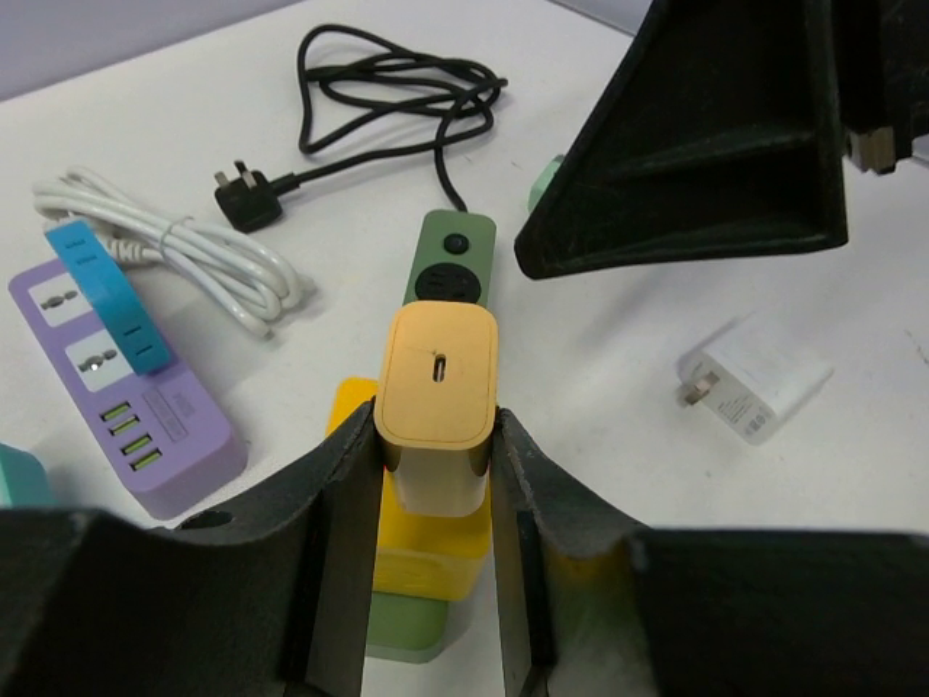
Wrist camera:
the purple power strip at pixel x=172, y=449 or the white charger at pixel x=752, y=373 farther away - the white charger
